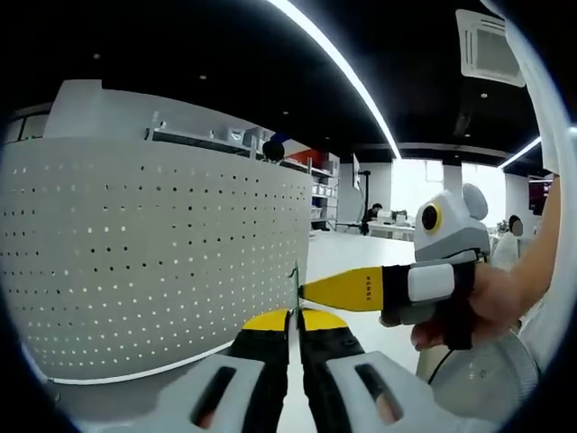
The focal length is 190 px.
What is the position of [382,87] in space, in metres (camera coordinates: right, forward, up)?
(1.474, 2.265, 2.136)

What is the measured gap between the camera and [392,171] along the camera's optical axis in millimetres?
4964

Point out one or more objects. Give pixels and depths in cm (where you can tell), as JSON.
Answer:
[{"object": "square white ceiling air vent", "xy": [488, 47]}, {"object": "long white ceiling light strip", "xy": [341, 64], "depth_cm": 152.5}]

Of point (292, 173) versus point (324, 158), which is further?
point (324, 158)

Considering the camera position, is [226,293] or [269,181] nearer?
[226,293]

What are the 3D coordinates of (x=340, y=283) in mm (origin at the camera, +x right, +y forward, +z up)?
(28, 103, -36)

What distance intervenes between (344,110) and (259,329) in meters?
3.886

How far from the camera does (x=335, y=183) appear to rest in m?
4.968

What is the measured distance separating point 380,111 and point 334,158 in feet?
8.675

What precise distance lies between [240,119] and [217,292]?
3.404 metres

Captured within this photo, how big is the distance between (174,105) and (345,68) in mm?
2362

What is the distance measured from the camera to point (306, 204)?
1.584 feet

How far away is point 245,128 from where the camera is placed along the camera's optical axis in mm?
3111

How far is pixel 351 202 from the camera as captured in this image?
5.284m

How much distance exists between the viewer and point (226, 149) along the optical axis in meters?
2.580

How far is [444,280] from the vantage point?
8.3 centimetres

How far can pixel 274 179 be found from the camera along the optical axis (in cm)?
38.4

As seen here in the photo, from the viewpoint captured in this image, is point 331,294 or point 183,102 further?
point 183,102
